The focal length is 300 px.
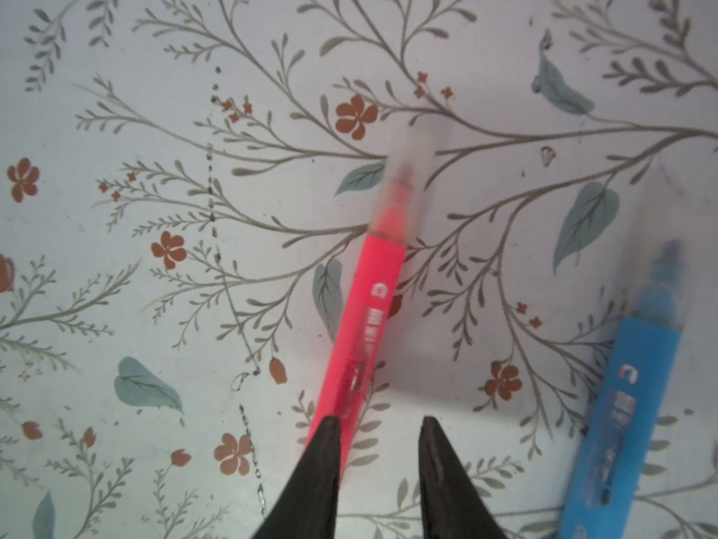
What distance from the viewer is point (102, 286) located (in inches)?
5.29

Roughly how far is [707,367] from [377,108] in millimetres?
144

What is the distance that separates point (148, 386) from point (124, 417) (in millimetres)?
17

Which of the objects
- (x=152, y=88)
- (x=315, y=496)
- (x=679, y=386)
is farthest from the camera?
(x=152, y=88)

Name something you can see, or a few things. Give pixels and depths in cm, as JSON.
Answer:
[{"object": "slim pink plastic marker pen", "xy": [374, 298], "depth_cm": 10.8}, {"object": "floral worktop", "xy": [138, 233], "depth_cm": 13.1}]

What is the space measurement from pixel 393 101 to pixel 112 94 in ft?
0.39

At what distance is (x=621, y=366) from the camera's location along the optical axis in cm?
9.2

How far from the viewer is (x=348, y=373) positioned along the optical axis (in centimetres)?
11.0

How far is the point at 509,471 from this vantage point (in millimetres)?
107

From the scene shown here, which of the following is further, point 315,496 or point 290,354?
point 290,354

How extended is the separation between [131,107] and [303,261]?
0.310ft

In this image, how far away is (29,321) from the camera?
141mm

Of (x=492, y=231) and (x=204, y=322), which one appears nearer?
(x=492, y=231)

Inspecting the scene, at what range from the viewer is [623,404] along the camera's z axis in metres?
0.09

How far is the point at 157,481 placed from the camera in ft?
0.43

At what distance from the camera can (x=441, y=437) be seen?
8.2 cm

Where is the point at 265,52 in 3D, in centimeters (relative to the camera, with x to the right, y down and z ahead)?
(-3.6, -8.0, 11.9)

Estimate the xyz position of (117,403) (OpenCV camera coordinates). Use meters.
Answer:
(-0.100, 0.052, 0.135)
